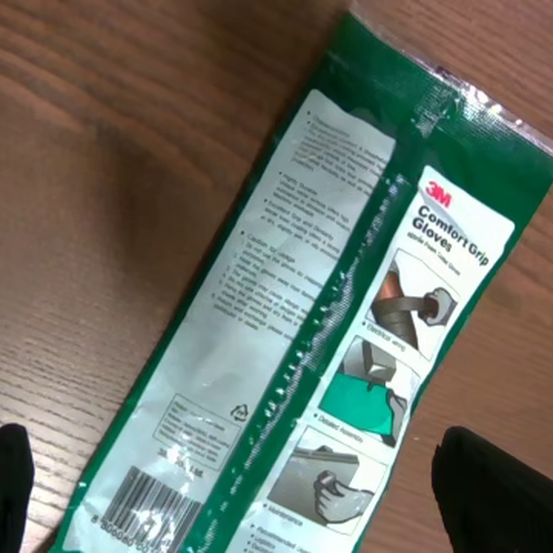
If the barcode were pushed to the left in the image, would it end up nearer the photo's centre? no
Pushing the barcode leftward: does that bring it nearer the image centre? no
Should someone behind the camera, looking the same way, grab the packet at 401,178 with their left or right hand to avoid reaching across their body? right
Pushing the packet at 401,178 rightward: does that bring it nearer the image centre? no
